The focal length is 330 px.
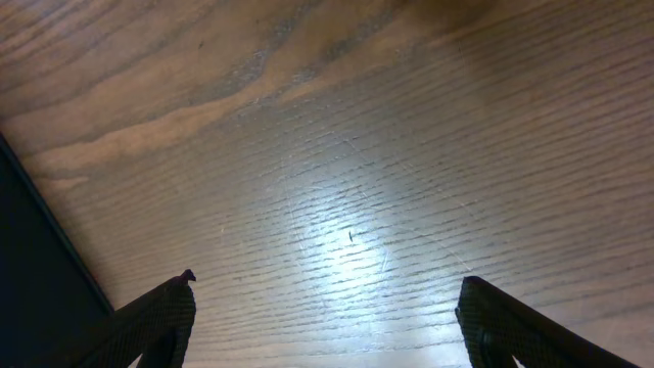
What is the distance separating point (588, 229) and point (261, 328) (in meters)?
0.198

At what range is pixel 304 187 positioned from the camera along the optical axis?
0.183 metres

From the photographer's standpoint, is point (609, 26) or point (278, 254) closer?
point (609, 26)

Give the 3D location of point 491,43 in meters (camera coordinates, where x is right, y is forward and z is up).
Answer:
(0.072, 0.142, 0.060)

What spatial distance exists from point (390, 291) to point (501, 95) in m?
0.120

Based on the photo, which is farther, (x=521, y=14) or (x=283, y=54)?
(x=283, y=54)

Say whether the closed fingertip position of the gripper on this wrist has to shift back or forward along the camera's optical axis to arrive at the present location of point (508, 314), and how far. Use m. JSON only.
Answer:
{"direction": "back", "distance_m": 0.024}

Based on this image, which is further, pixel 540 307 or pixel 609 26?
pixel 540 307

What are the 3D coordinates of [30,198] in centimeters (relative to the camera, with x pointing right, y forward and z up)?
(-19.8, 22.1, -1.1)

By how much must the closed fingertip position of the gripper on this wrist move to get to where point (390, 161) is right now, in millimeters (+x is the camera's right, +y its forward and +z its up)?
(34, 73, 46)

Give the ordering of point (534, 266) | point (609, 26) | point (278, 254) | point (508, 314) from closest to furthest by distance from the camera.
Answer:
point (508, 314) < point (609, 26) < point (534, 266) < point (278, 254)

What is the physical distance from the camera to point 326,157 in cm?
17.4

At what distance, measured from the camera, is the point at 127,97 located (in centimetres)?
18.6

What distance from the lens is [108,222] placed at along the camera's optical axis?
22.0cm

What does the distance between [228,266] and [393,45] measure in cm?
16.1

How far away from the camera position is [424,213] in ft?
0.568

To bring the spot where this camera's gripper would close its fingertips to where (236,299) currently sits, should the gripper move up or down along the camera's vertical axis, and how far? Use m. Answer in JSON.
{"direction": "down", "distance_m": 0.043}

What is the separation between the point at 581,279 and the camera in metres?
0.167

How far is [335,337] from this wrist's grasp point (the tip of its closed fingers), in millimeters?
136

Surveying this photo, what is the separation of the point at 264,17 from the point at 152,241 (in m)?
0.157

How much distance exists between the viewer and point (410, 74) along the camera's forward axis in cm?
15.2

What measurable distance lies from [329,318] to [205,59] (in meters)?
0.167

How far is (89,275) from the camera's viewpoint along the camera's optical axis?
23.8 cm

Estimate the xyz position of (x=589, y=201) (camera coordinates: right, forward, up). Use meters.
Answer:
(0.125, 0.155, -0.009)

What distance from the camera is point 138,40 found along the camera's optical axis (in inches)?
6.83

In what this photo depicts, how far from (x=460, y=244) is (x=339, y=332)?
3.77 inches

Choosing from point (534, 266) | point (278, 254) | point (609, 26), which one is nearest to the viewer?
point (609, 26)
